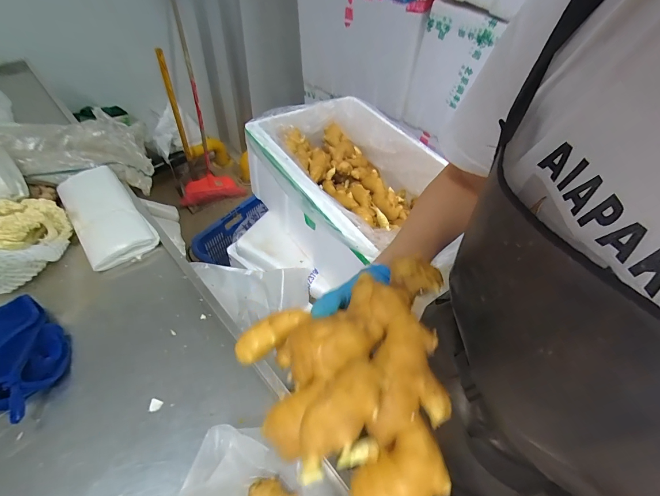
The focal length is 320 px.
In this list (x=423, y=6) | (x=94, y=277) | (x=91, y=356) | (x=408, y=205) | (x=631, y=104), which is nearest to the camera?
(x=631, y=104)

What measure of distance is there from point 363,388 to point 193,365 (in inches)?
17.08

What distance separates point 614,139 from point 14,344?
78.3 cm

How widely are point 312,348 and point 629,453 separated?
0.704 feet

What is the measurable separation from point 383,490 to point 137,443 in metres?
0.436

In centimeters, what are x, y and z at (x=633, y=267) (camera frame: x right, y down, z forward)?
(17.1, 1.1, 18.3)

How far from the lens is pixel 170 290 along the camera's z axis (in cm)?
65.2

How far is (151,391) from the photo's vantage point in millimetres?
541

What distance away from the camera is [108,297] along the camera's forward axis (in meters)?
0.648

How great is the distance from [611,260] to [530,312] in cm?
7.8

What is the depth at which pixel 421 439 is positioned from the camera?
0.809ft

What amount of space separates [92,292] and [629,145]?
0.822 m

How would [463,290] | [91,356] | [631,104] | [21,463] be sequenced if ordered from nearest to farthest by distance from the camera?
[631,104], [463,290], [21,463], [91,356]

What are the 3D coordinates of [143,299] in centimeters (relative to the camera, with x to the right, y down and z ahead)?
(-36.5, 10.1, 63.5)

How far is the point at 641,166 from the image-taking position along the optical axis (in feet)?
0.570

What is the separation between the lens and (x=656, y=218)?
0.551 ft

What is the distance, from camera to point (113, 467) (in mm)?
474

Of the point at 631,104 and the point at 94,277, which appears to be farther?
the point at 94,277

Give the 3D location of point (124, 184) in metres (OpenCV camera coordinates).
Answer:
(-0.507, -0.157, 0.798)

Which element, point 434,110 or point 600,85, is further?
point 434,110

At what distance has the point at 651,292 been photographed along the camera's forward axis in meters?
0.175

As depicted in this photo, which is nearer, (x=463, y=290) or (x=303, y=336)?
(x=303, y=336)

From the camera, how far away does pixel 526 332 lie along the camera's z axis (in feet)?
0.852
